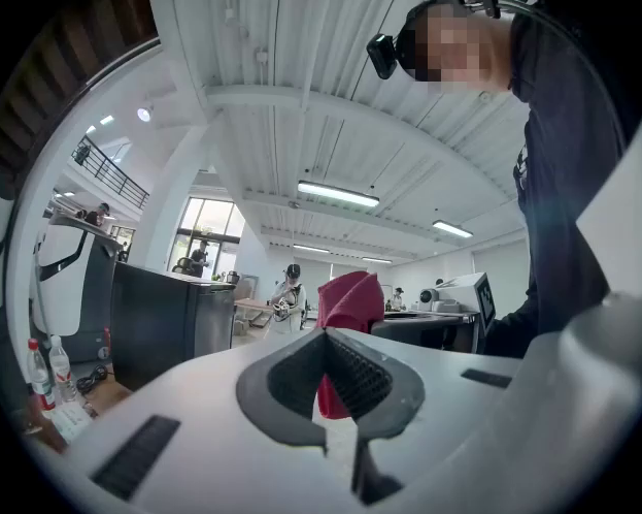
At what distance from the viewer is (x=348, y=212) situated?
305.0cm

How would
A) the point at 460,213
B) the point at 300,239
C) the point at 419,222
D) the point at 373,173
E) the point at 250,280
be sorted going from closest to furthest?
the point at 373,173 < the point at 460,213 < the point at 419,222 < the point at 300,239 < the point at 250,280

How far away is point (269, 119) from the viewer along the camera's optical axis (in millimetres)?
1337

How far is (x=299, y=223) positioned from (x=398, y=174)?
268.5cm

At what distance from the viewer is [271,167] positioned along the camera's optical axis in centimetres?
212.9

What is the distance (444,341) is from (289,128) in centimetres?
211.5

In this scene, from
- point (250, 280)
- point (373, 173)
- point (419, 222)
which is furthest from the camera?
point (250, 280)

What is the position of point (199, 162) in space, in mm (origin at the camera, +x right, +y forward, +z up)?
(-1247, 1201, 956)

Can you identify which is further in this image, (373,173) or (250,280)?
(250,280)

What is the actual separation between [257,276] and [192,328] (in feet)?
19.24

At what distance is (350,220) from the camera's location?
10.038 ft

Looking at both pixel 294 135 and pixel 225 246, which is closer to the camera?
pixel 294 135

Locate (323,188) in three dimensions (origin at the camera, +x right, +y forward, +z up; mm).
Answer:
(27, 1982, 922)

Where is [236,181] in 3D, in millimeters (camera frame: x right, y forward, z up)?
(-1401, 2236, 1247)

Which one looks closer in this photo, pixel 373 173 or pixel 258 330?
pixel 373 173

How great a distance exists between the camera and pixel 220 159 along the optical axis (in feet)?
5.29

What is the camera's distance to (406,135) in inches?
46.72

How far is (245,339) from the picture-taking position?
3046 mm

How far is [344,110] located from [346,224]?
2752mm

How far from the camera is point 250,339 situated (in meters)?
3.14

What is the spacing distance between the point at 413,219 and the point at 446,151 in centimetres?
192.8

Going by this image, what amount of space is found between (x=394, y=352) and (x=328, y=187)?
2162 millimetres

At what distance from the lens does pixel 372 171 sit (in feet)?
6.50
